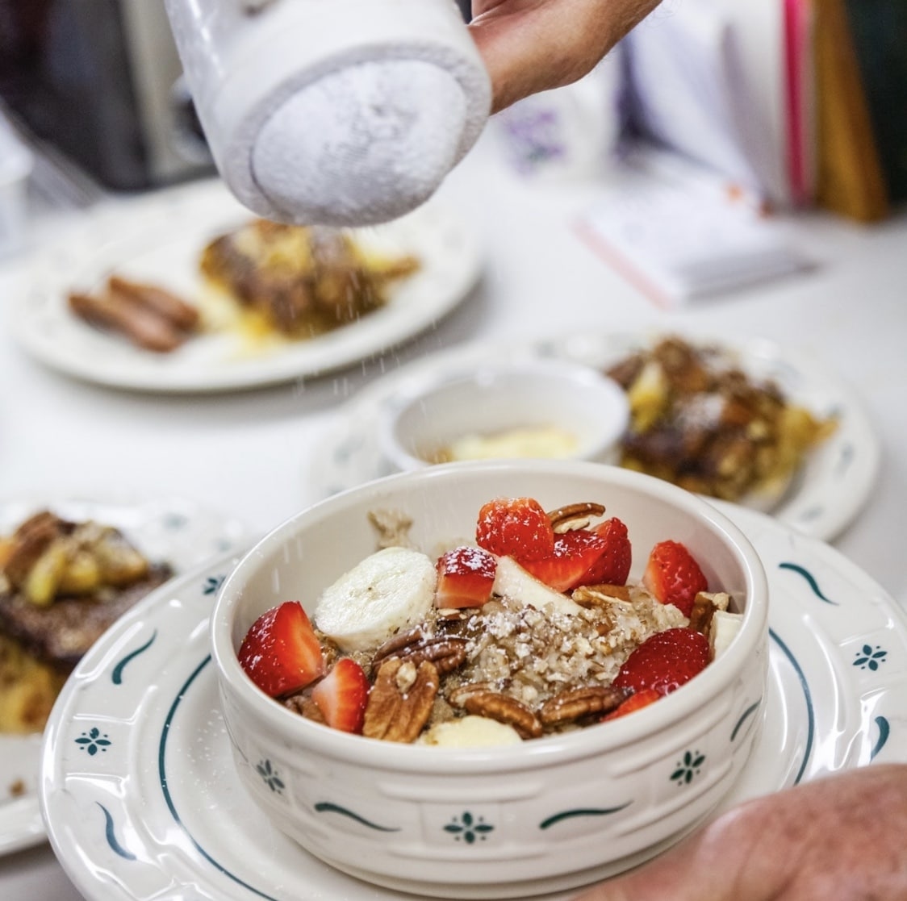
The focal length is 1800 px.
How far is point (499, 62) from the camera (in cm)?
49.7
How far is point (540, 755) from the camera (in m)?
0.433
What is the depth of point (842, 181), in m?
0.998
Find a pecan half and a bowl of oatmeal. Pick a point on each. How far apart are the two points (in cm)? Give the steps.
Pecan half: pixel (425, 650), depth ≈ 48.8 cm
Bowl of oatmeal: pixel (492, 673), depth ≈ 48.1 cm
Difference in the image plane ≈ 1.9 cm
Depth difference = 48.8 − 48.1 = 0.7 cm
Distance = √(difference in the image plane² + depth difference²) = √(1.9² + 0.7²) = 2.0 cm
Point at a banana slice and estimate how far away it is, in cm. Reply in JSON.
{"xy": [378, 598], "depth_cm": 51.4}
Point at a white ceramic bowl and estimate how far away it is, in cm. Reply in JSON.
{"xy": [492, 786], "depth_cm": 43.6}
